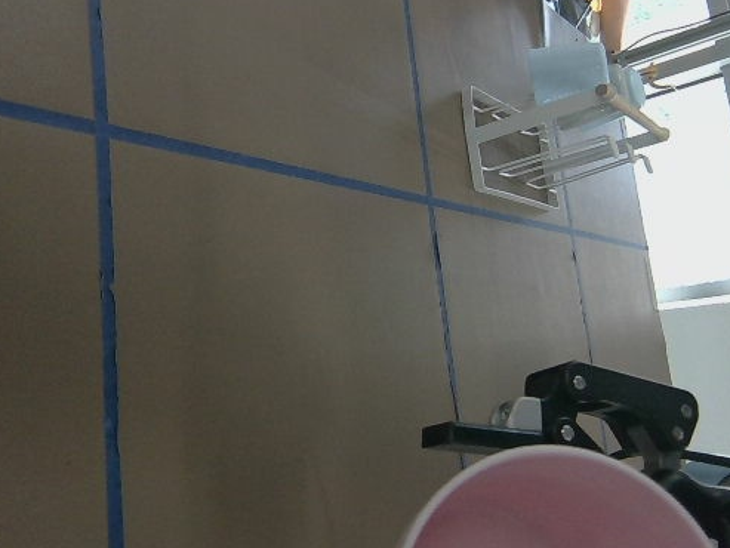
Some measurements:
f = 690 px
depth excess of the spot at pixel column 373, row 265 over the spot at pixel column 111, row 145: 20.6 centimetres.
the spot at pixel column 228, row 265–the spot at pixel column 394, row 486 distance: 25.7 centimetres.
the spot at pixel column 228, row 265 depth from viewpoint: 50.3 centimetres.
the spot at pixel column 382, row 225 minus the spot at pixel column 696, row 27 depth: -64.2 centimetres.
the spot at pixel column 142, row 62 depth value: 46.8 centimetres.
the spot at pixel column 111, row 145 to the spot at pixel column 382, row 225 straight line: 29.3 centimetres.
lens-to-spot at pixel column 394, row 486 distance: 61.6 centimetres.
